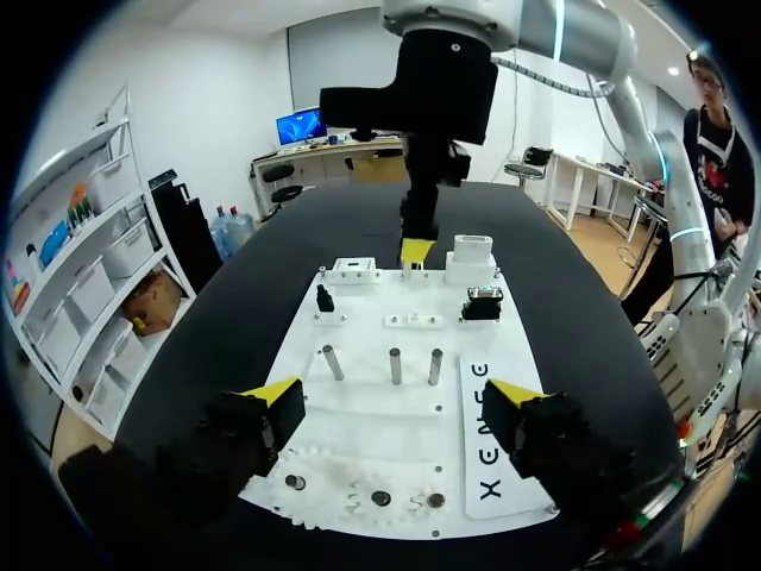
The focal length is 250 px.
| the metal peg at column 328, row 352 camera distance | 0.18 m |
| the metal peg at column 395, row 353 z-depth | 0.18 m |
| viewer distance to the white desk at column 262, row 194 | 2.35 m |
